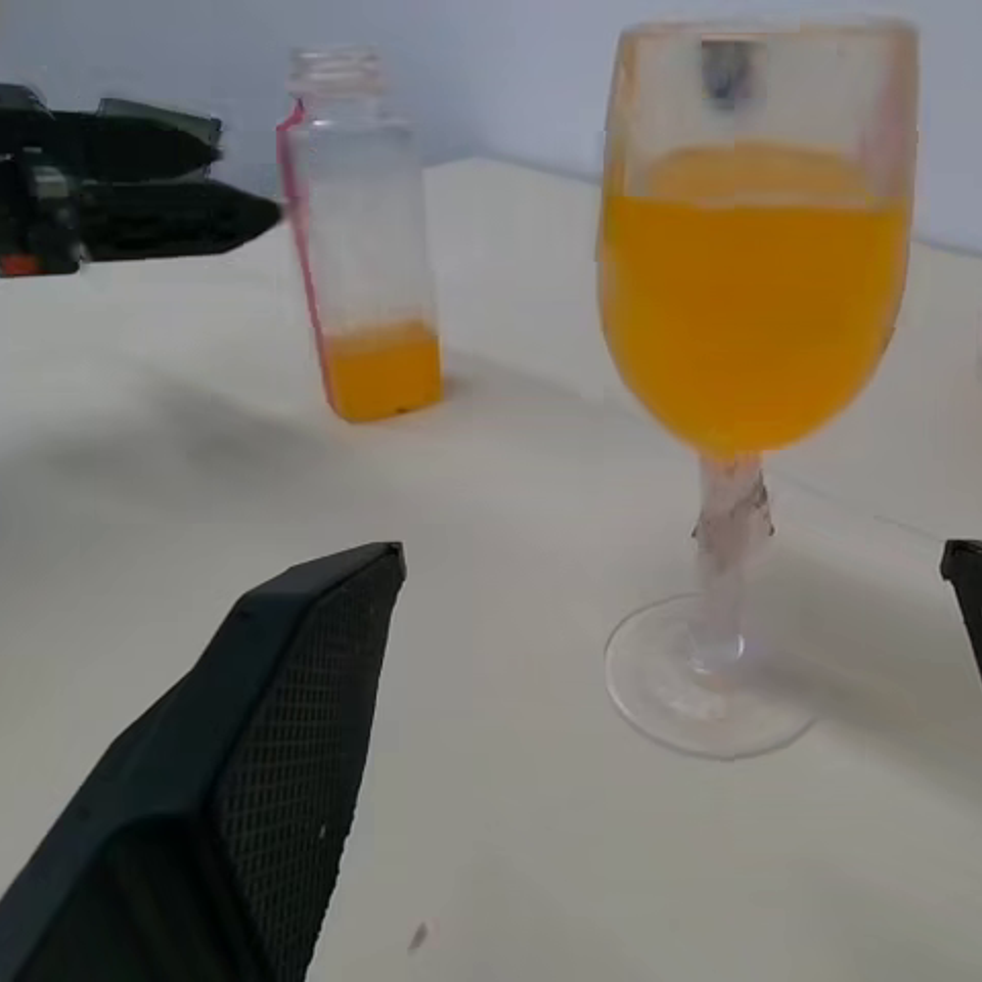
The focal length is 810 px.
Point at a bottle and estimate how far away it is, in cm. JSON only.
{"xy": [350, 168], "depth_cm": 35.0}
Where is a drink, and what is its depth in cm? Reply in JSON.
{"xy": [751, 264], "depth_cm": 15.7}
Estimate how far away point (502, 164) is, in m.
0.844
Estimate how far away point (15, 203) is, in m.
0.274
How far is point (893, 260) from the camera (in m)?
0.169
